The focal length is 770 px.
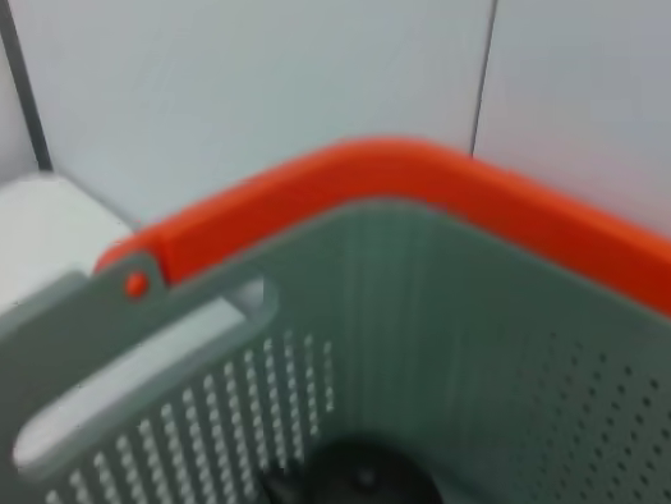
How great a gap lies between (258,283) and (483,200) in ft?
0.414

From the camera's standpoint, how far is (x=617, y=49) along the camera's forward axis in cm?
26.4

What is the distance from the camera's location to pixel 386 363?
0.375m

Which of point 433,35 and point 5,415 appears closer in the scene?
point 5,415

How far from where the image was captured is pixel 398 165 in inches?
12.31

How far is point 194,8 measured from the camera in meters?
0.423

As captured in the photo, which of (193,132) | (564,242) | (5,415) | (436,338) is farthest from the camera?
(193,132)

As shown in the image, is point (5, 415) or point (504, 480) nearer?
point (5, 415)

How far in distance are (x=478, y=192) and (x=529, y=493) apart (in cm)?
15.7

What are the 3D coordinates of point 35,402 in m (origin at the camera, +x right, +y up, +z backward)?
(-0.098, -0.049, -0.258)

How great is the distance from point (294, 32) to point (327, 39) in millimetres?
22

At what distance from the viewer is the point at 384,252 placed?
0.333 metres

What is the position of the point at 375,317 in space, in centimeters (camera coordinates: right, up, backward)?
(1.8, -3.0, -35.7)

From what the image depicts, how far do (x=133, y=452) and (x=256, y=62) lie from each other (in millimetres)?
207

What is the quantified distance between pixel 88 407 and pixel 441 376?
213 millimetres

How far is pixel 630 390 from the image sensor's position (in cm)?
29.8

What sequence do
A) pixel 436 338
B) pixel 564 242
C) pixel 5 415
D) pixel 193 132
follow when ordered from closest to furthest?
pixel 5 415 → pixel 564 242 → pixel 436 338 → pixel 193 132

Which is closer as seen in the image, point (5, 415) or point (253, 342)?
point (5, 415)

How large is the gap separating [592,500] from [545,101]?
0.176m

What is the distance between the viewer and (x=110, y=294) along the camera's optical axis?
0.265 m

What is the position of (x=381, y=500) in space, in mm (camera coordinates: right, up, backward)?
(21, -115, -359)

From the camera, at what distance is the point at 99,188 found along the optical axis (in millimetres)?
621

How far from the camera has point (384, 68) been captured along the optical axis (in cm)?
34.6
